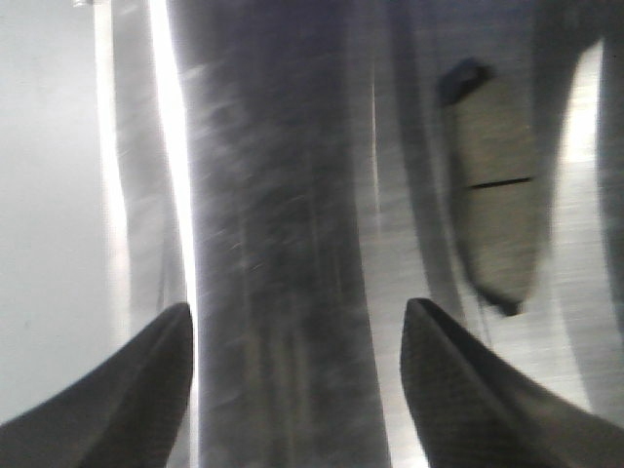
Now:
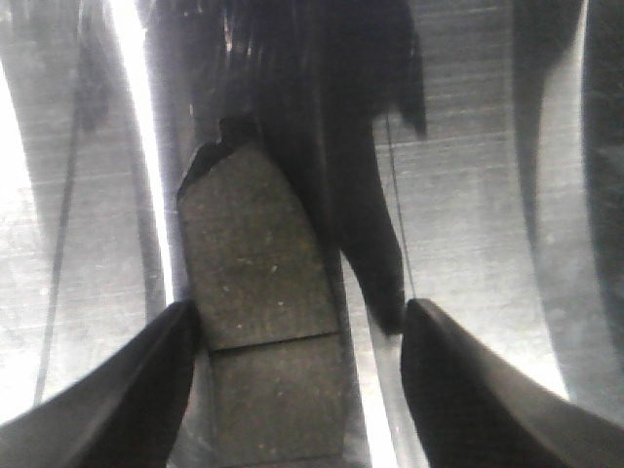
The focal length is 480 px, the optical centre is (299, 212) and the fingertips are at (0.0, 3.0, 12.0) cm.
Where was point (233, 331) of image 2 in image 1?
[481, 175]
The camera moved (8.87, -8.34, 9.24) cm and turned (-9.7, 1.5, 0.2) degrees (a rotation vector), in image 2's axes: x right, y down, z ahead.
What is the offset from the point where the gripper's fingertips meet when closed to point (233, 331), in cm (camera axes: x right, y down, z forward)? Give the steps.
Match in image 1: (481, 175)
Lens distortion: small
With the camera's turn undone = (481, 175) rotated by (9.7, -1.5, -0.2) degrees = (471, 91)
Parallax in y = 91 - 331 = -240 px
Pixels from centre = 91 - 212 = -121 px
Depth = (focal length * move down - pixels from centre * move ahead) / parallax = (480 * (-8.34) - (-121) * 9.24) / (-240) = (-4003.2 - (-1118.04)) / (-240) = -2885.16 / (-240) = 12.0 cm
Right of the camera = (x - centre x) * depth / focal length = (233 - 299) * 12.0 / 480 = -1.6 cm
Down from the camera = (y - centre y) * depth / focal length = (331 - 212) * 12.0 / 480 = 3.0 cm
Offset = (right, down, depth) - fingertips = (-1.6, 3.0, 12.0) - (0.0, 3.0, 12.0) = (-1.6, 0.0, 0.0) cm
If I closed now, would that point be between the fingertips? yes
